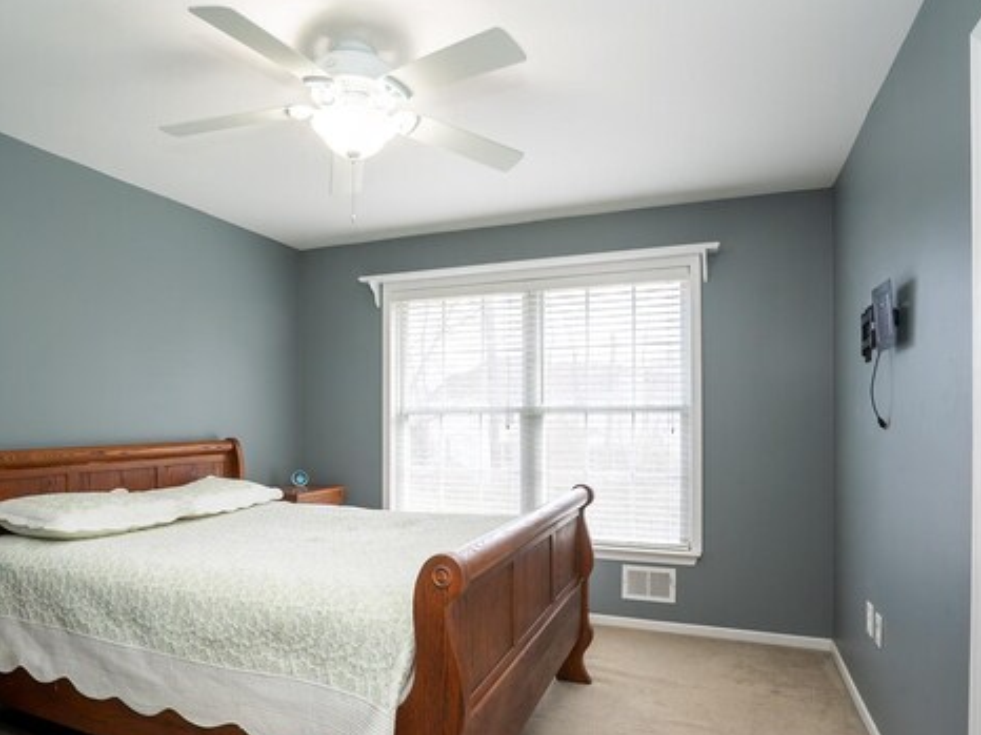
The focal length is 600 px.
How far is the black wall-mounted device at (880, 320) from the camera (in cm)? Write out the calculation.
Endpoints: (891, 278), (864, 362)
Real span ≈ 32.2 cm
Span in the image = √((891 - 864)² + (362 - 278)²) = 88 px
Depth = focal length × real span / span in the image = 600 × 32.2 / 88 = 219.5 cm
